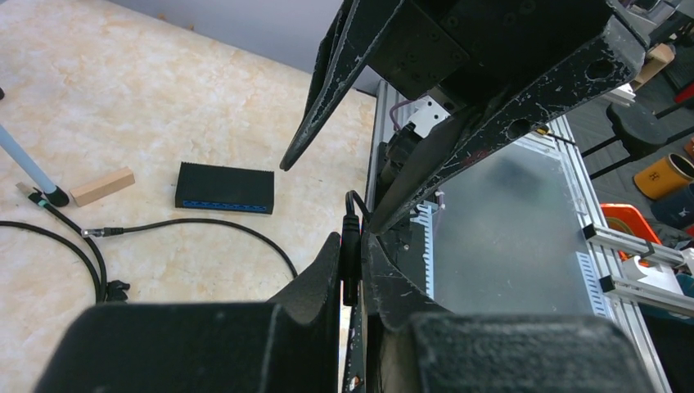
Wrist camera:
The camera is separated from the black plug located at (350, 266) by 13.1 centimeters.
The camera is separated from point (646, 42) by 12.5 centimeters.
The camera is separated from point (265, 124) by 66.3 centimeters.
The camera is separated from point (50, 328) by 39.0 centimeters.
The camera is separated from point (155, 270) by 45.9 centimeters.
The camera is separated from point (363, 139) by 72.7 centimeters.
